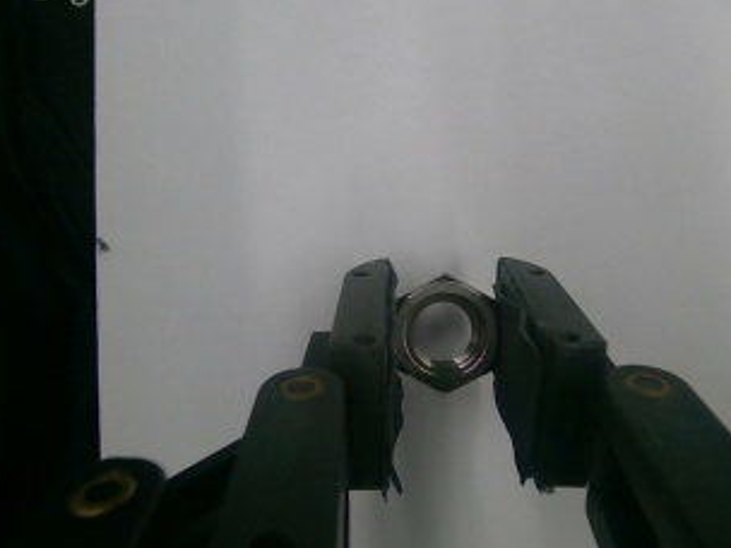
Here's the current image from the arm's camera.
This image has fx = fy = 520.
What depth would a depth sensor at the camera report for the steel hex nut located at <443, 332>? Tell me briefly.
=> 0.100 m, roughly.
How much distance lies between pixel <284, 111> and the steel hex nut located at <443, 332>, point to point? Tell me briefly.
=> ~0.066 m
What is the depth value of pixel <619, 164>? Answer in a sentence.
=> Its depth is about 0.120 m.
